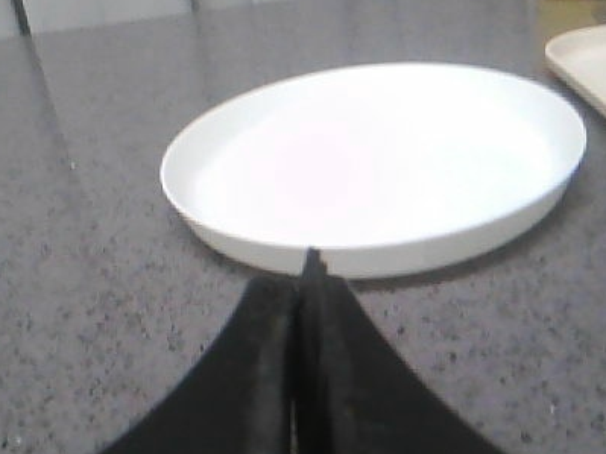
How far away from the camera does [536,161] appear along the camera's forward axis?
1.084ft

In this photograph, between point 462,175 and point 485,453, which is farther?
point 462,175

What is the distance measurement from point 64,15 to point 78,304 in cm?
47.7

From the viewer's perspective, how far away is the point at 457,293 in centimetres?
26.2

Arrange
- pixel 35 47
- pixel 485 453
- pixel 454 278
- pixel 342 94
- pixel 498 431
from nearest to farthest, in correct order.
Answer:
pixel 485 453, pixel 498 431, pixel 454 278, pixel 342 94, pixel 35 47

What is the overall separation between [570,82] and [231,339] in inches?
13.65

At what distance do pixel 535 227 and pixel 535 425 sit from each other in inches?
4.11

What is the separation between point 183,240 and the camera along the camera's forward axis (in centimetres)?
31.9

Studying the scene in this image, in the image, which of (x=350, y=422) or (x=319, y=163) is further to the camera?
(x=319, y=163)

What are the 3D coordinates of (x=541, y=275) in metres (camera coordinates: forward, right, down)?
(0.265, 0.084, 0.017)

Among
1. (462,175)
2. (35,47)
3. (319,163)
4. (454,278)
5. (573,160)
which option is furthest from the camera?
(35,47)

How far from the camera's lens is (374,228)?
30.4 cm

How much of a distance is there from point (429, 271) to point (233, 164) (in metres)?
0.132

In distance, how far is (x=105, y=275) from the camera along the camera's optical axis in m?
0.303

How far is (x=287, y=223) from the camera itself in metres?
0.315

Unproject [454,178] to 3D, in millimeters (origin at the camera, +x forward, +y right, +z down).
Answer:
(332, 68, -22)

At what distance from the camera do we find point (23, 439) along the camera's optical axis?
0.229 meters

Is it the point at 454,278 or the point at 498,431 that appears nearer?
the point at 498,431

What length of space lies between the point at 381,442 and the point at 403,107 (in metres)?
0.341

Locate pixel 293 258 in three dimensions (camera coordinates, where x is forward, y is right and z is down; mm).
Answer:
(269, -3, 11)

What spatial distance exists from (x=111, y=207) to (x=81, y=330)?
0.095 meters

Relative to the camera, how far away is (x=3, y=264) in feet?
1.051

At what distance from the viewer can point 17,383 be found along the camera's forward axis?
0.826 ft
